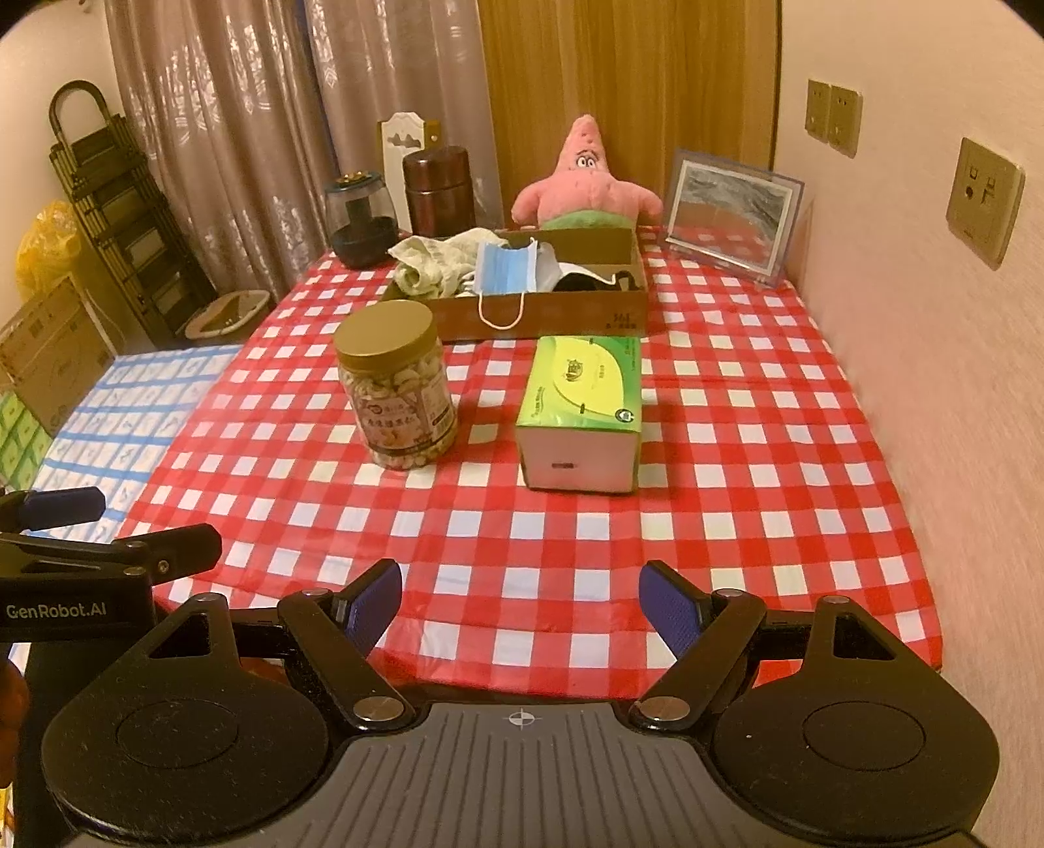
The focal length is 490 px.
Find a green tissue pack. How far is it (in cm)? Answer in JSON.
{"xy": [578, 428], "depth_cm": 36.4}
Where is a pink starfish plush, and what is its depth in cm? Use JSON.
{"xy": [581, 184], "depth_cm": 65.8}
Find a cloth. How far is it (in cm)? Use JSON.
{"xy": [432, 269], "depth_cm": 62.1}
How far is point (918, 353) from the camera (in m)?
0.344
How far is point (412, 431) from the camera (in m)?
0.435
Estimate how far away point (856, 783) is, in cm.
3.6
